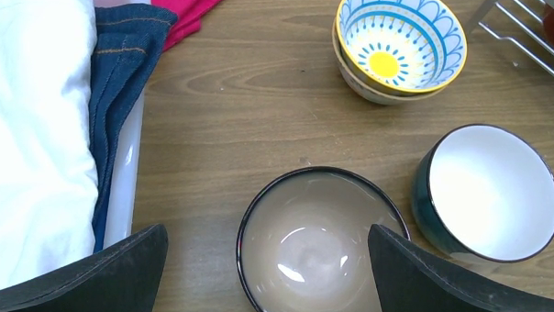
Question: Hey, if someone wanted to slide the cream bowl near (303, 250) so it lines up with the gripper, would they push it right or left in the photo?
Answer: Left.

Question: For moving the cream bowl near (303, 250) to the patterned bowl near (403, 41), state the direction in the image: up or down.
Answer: Up.

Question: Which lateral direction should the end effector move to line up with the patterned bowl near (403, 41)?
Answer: Right.

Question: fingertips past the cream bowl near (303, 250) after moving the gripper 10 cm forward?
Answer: Yes.

